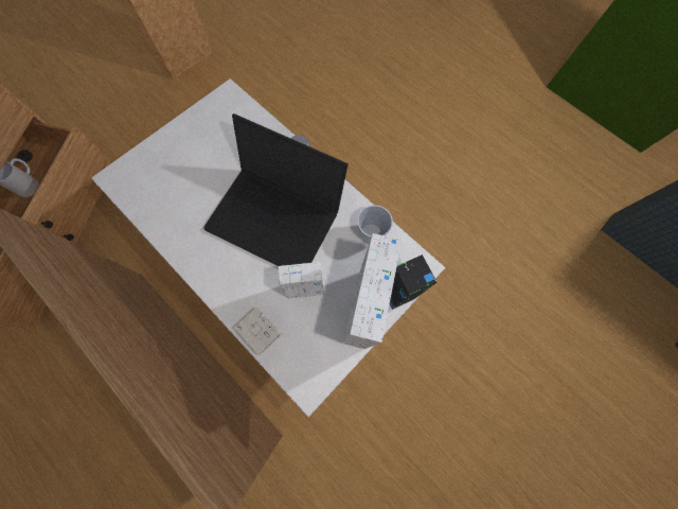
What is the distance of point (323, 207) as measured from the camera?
0.96 metres

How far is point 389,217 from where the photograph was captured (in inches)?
34.53

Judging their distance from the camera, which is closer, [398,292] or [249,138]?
[398,292]

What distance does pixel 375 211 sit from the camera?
0.90 meters

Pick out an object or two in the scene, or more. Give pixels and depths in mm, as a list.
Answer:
- box (373,293): 603 mm
- laptop (279,196): 967 mm

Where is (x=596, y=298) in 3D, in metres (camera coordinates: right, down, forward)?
(1.175, 0.200, 1.547)

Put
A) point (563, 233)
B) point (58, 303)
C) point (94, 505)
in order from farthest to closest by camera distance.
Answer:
point (563, 233) > point (94, 505) > point (58, 303)

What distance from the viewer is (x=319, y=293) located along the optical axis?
87.0cm

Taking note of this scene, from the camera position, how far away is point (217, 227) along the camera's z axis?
3.062 ft

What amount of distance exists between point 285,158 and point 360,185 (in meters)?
0.87

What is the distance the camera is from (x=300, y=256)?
91.5 centimetres

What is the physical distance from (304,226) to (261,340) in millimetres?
323

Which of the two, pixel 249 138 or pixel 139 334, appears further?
pixel 139 334

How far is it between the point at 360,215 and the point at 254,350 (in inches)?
16.70

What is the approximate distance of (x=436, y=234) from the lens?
1.62 metres

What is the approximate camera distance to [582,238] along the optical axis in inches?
64.43

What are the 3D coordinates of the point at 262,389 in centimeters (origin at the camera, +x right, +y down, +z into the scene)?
(-31.5, 55.4, 139.3)

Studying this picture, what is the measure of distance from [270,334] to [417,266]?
39.2 cm
